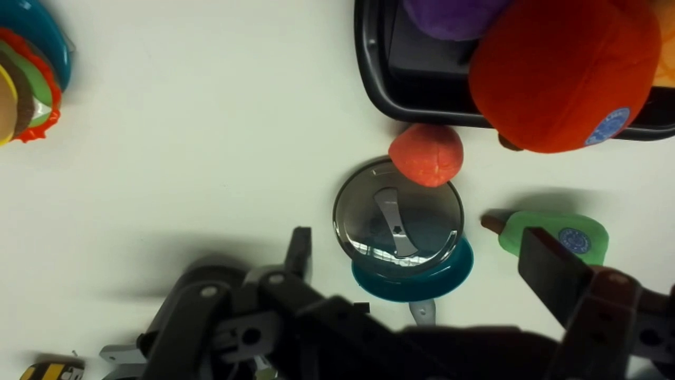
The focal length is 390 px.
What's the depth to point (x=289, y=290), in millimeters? 111 mm from the camera.
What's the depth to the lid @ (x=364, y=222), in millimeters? 326 mm from the camera.
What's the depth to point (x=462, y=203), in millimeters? 322 mm from the camera.
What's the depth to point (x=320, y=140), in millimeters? 312 mm from the camera.
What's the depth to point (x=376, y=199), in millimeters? 320 mm from the camera.
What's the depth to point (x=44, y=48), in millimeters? 263 mm from the camera.
